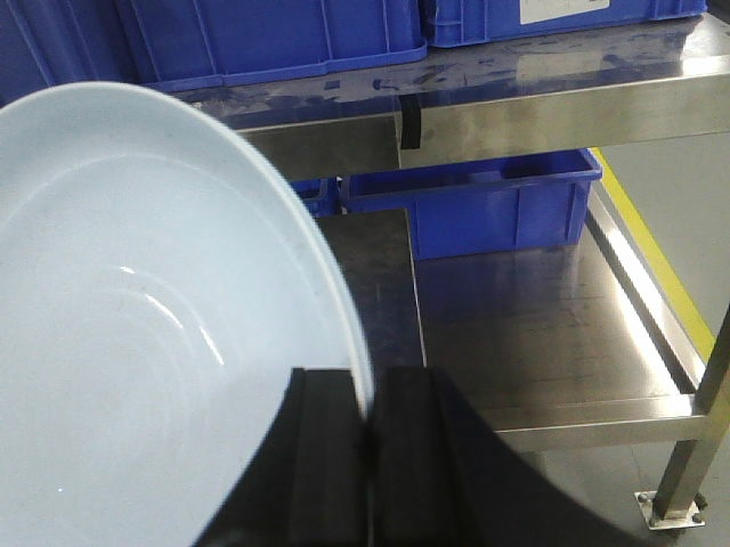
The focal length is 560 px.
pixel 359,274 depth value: 20.0 inches.
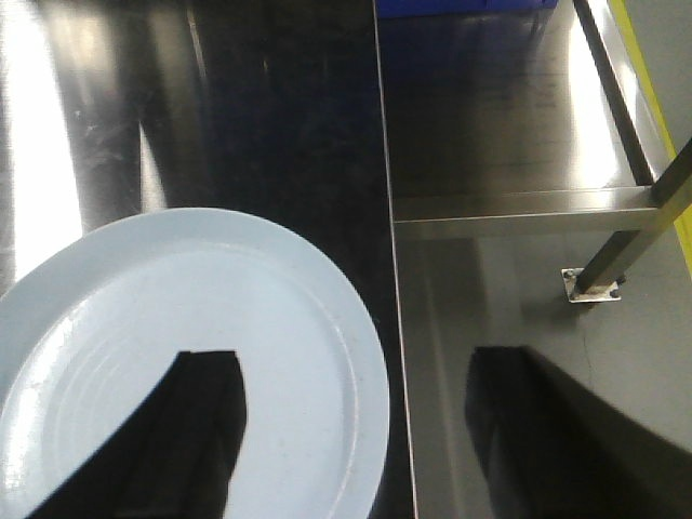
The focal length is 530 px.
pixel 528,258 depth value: 44.5 inches.
